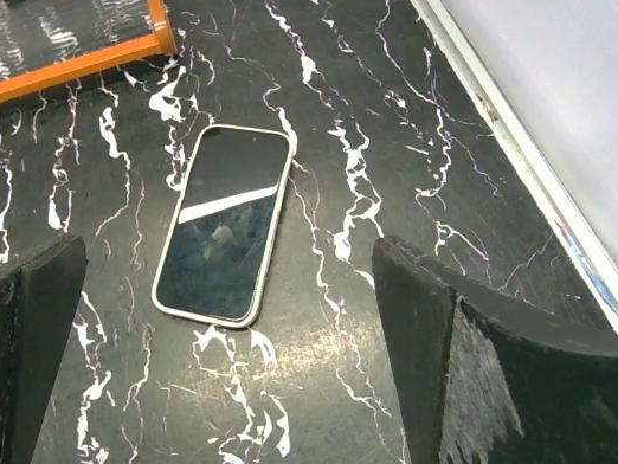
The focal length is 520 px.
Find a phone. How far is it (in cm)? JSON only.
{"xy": [219, 244], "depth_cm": 37.7}
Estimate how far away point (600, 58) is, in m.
0.322
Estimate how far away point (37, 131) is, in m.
0.445
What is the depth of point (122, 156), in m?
0.422
